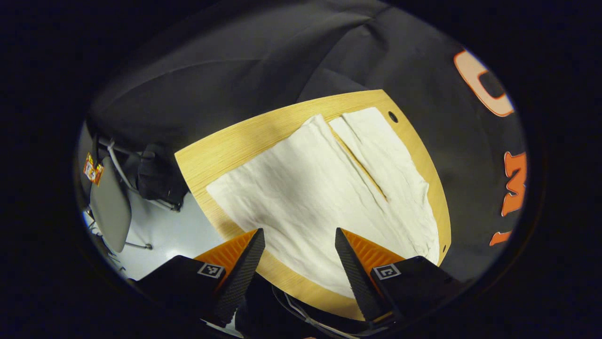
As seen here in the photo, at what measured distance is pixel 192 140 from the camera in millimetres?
657

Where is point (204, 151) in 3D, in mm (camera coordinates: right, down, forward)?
(-148, -36, 198)

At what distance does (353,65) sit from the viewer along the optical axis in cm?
43.1

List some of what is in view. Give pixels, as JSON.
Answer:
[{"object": "grey chair", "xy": [110, 204]}]

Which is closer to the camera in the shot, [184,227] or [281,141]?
[281,141]

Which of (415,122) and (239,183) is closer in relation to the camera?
(239,183)

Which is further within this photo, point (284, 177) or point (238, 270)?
point (284, 177)

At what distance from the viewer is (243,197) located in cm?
20.0

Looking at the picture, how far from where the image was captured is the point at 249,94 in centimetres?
53.0

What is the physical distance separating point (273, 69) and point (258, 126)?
15.12 inches

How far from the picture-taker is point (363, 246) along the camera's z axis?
0.102 metres

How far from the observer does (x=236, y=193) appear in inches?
7.81

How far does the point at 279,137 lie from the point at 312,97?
492mm

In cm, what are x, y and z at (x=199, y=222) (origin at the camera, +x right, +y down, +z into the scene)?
(-61.9, 35.1, 72.8)

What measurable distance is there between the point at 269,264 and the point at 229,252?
0.395 feet

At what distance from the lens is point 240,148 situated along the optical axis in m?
0.223

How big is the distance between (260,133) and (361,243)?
0.231 m

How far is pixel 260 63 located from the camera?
37.8 centimetres
